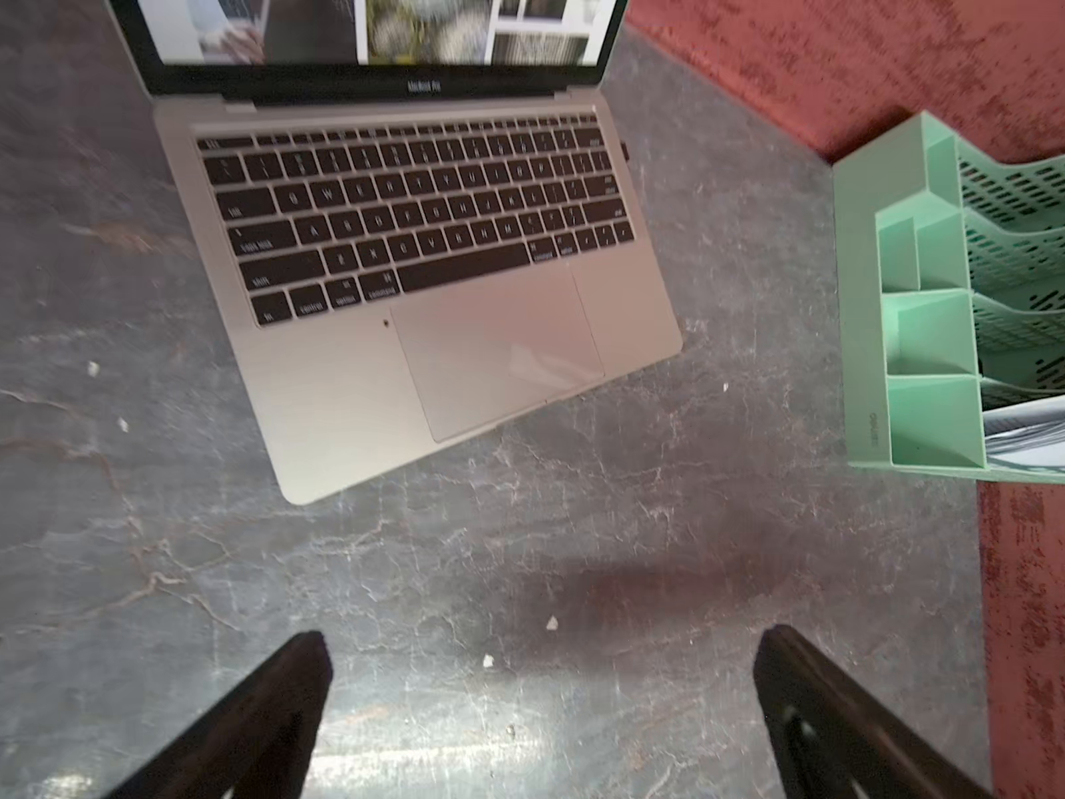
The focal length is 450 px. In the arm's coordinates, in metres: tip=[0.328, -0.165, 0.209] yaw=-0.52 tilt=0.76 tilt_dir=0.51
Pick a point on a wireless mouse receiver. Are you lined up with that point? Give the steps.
Wireless mouse receiver: at (616, 156)
Where the gripper would land if it went straight down: (398, 537)
Offset right in the picture ≈ 0.158 m
Offset up in the picture ≈ 0.277 m
Picture right, in the arm's axes = (cos(yaw), sin(yaw)) = (cos(-0.52), sin(-0.52)) = (0.868, -0.497)
Picture up, in the arm's axes = (-sin(yaw), cos(yaw)) = (0.497, 0.868)
Move = offset right × picture right + offset up × picture up = 0.158 × (0.868, -0.497) + 0.277 × (0.497, 0.868) = (0.275, 0.162) m
New position = tip + move = (0.328, -0.165) + (0.275, 0.162) = (0.603, -0.003) m
Distance to move = √(0.275² + 0.162²) = 0.319 m
Lined up (within 0.02 m)? 0.319 ≥ 0.02, so no
